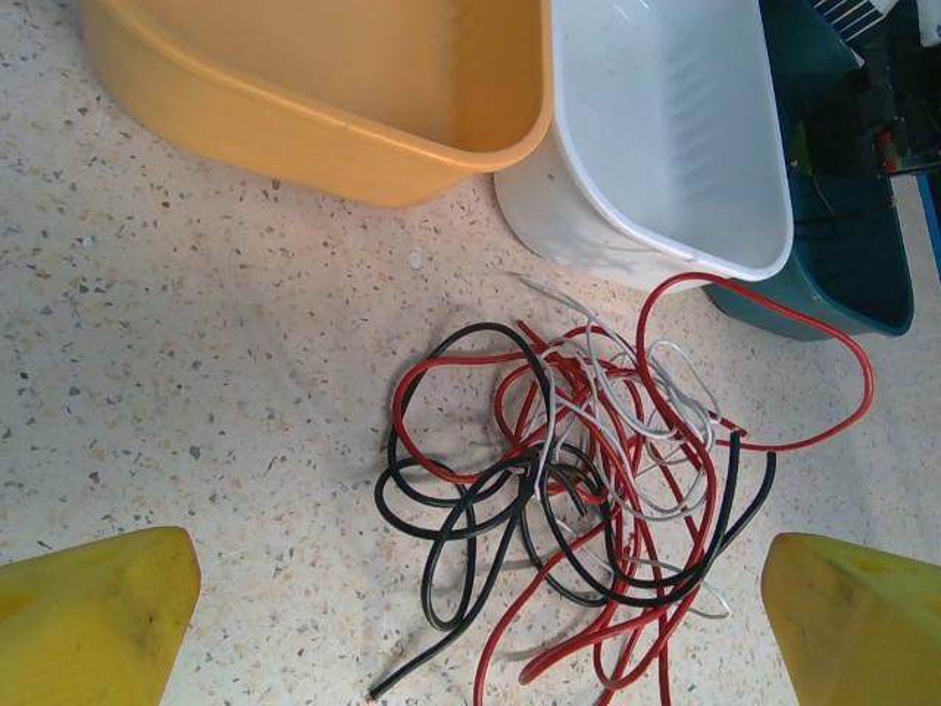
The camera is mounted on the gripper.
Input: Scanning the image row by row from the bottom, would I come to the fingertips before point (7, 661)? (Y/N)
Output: N.
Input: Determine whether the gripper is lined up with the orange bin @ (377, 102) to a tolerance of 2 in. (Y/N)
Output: N
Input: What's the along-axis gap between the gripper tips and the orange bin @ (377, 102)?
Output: 20.6 cm more.
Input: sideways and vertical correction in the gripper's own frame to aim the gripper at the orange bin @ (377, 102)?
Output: Shift 4.6 cm left and 5.7 cm up.
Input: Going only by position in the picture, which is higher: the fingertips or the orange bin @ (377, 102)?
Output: In the picture, the orange bin @ (377, 102) appears higher than the fingertips.
